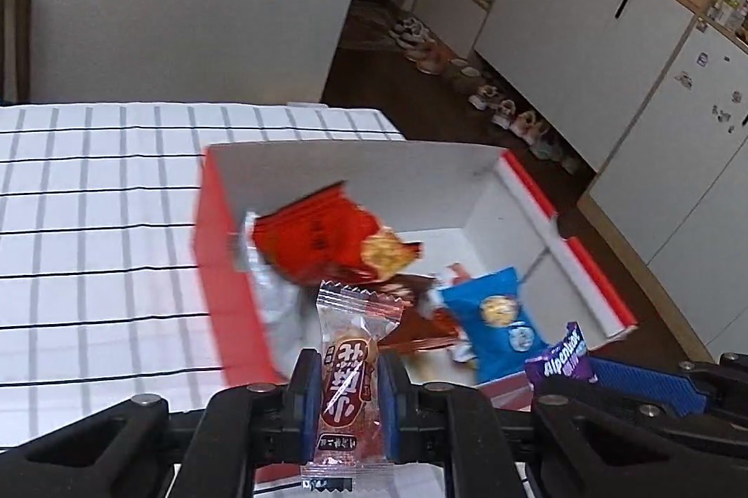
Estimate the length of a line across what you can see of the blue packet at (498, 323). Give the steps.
Actual size ≈ 4.6 cm
Opposite edges: (467, 336), (526, 312)
Apparent size = √((526 - 467)² + (336 - 312)²) = 64 px
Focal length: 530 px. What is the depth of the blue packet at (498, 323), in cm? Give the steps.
Depth = focal length × actual size / apparent size = 530 × 4.6 / 64 = 38.1 cm
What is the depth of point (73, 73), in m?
1.073
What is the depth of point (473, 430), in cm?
8.4
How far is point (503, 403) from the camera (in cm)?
33.4
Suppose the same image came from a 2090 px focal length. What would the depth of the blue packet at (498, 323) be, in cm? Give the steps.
Depth = focal length × actual size / apparent size = 2090 × 4.6 / 64 = 150.2 cm
